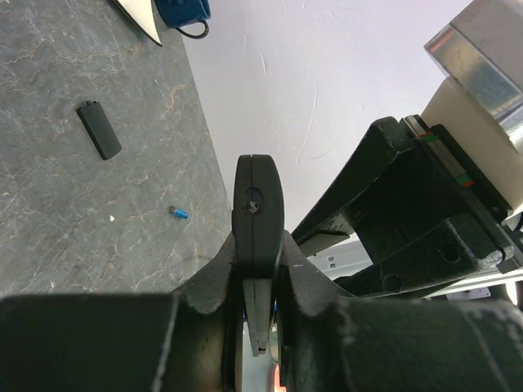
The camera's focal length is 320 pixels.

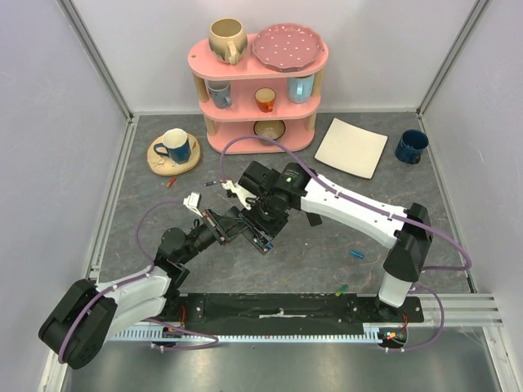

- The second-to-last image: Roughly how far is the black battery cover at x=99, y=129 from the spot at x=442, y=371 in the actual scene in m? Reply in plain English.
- Measured point to point, the black battery cover at x=99, y=129 and the spot at x=442, y=371 are 0.370 m apart.
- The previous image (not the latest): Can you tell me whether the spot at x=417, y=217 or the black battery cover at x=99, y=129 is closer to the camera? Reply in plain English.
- Of the two, the spot at x=417, y=217 and the black battery cover at x=99, y=129, the one nearest the camera is the spot at x=417, y=217.
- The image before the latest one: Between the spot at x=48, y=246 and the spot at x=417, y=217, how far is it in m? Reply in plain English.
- The distance of the spot at x=417, y=217 from the spot at x=48, y=246 is about 0.257 m.
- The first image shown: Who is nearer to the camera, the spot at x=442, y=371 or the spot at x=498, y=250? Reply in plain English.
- Out of the spot at x=442, y=371 and the spot at x=498, y=250, closest to the camera is the spot at x=442, y=371.
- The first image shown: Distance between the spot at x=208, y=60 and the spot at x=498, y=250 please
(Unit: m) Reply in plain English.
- The distance of the spot at x=208, y=60 from the spot at x=498, y=250 is about 0.764 m.
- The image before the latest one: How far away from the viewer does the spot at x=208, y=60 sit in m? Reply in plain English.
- The camera is separated from the spot at x=208, y=60 by 0.761 m.
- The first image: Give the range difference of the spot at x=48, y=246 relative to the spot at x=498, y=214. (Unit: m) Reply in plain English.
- How much farther the spot at x=48, y=246 is than the spot at x=498, y=214 from the camera: 0.114 m.
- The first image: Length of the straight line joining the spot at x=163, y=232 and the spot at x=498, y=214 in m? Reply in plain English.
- Measured point to point, the spot at x=163, y=232 and the spot at x=498, y=214 are 0.380 m apart.
